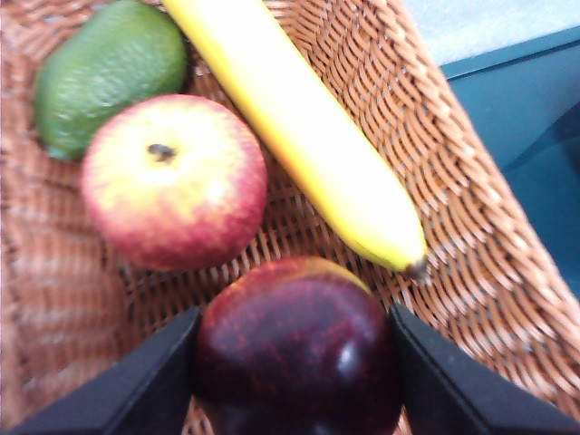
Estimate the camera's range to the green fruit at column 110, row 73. 17.6 centimetres
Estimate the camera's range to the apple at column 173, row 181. 14.2 centimetres
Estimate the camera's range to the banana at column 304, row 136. 17.9 centimetres
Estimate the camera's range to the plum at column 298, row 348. 9.6 centimetres
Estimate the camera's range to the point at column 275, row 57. 18.4 centimetres
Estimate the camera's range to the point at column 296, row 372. 9.5 centimetres
